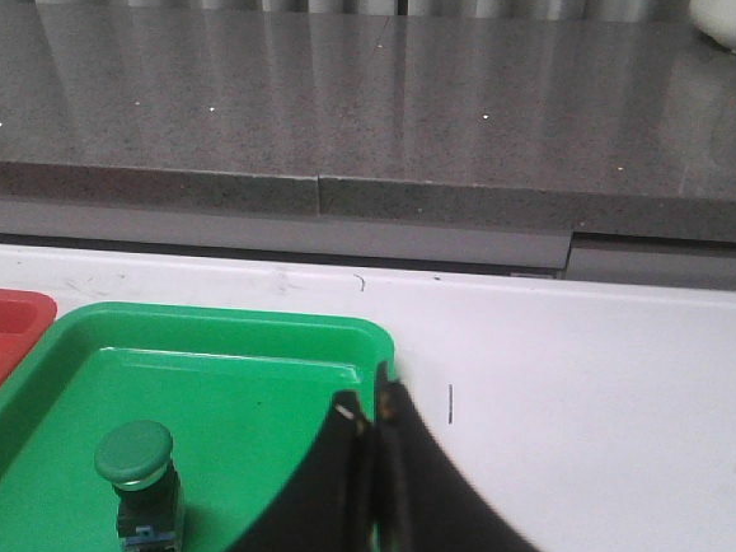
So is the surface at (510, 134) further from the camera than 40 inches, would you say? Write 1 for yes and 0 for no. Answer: 0
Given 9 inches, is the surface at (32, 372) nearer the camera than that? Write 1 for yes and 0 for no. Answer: 0
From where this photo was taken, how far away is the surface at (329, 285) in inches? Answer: 22.2 inches
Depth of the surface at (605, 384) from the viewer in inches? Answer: 18.4 inches
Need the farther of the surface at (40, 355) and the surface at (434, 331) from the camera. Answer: The surface at (434, 331)
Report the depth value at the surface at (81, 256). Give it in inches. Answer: 23.8 inches
